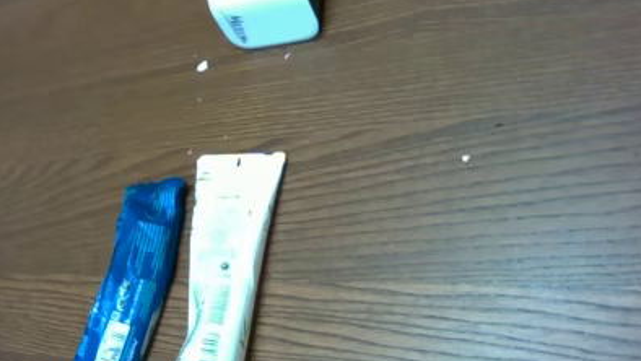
So how far away from us is the spot at pixel (376,56) in this picture? Use centimeters.
Answer:
As far as I can tell, the spot at pixel (376,56) is 43.6 centimeters from the camera.
I'm wondering how far the spot at pixel (501,337) is from the spot at pixel (588,88). Use centimeters.
Answer:
As the crow flies, the spot at pixel (588,88) to the spot at pixel (501,337) is 17.6 centimeters.
From where the camera sits, does the spot at pixel (4,77) lie nearer than the spot at pixel (236,205)?
Answer:
no
how far is the spot at pixel (202,38) from the spot at pixel (4,77) in real life
Use centimeters.
Answer:
Measured in 3D, the distance from the spot at pixel (4,77) to the spot at pixel (202,38) is 29.4 centimeters.
